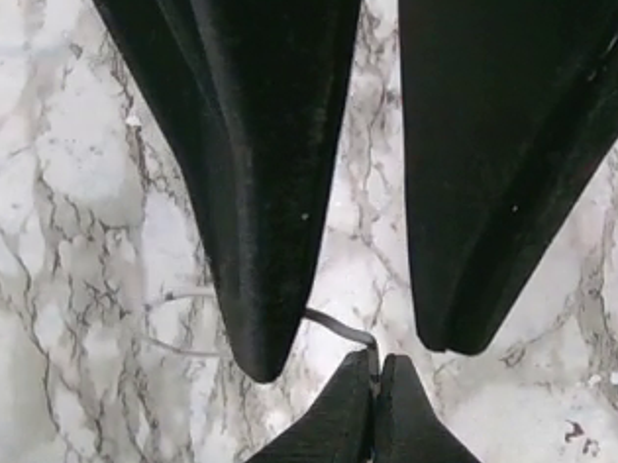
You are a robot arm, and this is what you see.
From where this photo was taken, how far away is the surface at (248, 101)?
From the viewpoint of this photo, the surface at (248, 101) is 0.068 m away.
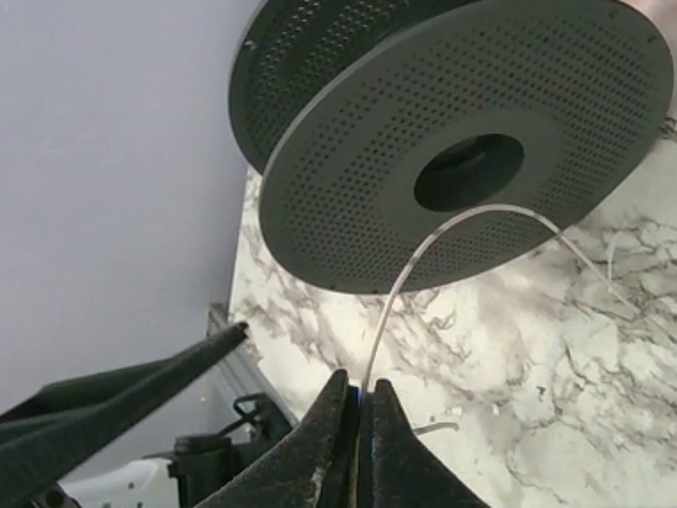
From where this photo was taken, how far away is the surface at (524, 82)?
From the viewpoint of this photo, the surface at (524, 82) is 0.278 m away.
